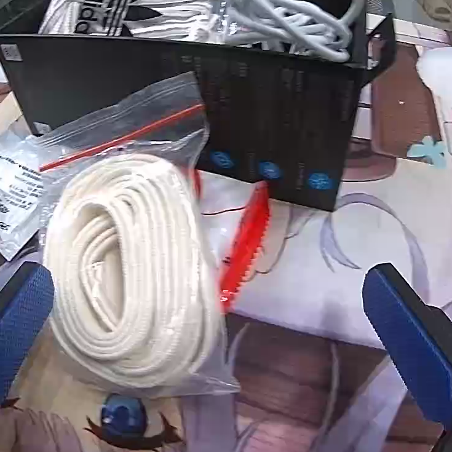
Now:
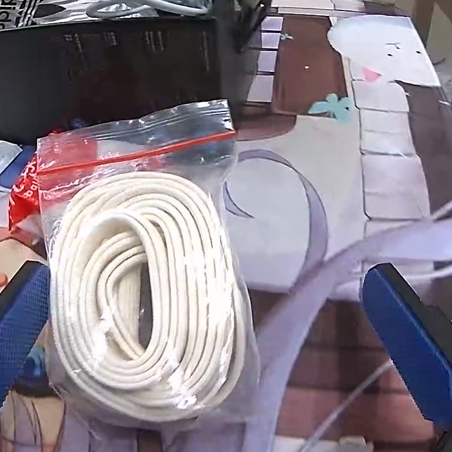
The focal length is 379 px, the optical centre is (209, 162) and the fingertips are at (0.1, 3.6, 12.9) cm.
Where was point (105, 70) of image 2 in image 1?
[223, 99]
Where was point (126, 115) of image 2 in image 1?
[234, 147]
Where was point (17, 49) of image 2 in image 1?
[113, 60]
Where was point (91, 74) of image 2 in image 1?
[204, 101]
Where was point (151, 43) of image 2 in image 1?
[287, 81]
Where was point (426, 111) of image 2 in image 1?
out of view
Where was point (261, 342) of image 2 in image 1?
[365, 398]
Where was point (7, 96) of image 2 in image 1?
[90, 105]
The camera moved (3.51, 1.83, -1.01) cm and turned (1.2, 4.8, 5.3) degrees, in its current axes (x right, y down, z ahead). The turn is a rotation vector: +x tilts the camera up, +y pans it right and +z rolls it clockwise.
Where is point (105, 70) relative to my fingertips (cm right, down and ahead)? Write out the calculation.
Same point in image 1: (223, 99)
Lens distortion: small
With the camera's turn undone = (223, 99) rotated by (-1.2, -4.8, -5.3) degrees = (186, 108)
Parallax in x = 186 - 105 = 81 px
Pixels from centre = 186 - 209 = -23 px
Depth = (focal length · move right - pixels from centre · move ahead) / parallax = (379 · 3.51 - (-23) · (-1.01)) / 81 = (1330.29 - 23.23) / 81 = 1307.06 / 81 = 16.1 cm
Right of the camera ≈ -4.7 cm
Down from the camera ≈ -4.2 cm
From the fingertips = (right, down, depth) - fingertips = (-4.7, -4.2, 16.1) - (0.1, 3.6, 12.9) = (-4.8, -7.8, 3.2) cm
Would the fingertips close on that exact spot? no
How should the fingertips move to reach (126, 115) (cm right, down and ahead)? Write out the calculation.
Same point in image 1: (234, 147)
Lens distortion: small
With the camera's turn undone = (234, 147) rotated by (-1.2, -4.8, -5.3) degrees = (201, 154)
Parallax in x = 201 - 126 = 75 px
Pixels from centre = 201 - 209 = -8 px
Depth = (focal length · move right - pixels from centre · move ahead) / parallax = (379 · 3.51 - (-8) · (-1.01)) / 75 = (1330.29 - 8.08) / 75 = 1322.21 / 75 = 17.6 cm
Right of the camera = (x - centre x) · depth / focal length = (126 - 209) · 17.6 / 379 = -3.9 cm
Down from the camera = (y - centre y) · depth / focal length = (115 - 162) · 17.6 / 379 = -2.2 cm
From the fingertips = (right, down, depth) - fingertips = (-3.9, -2.2, 17.6) - (0.1, 3.6, 12.9) = (-4.0, -5.8, 4.7) cm
Would the fingertips close on that exact spot? no
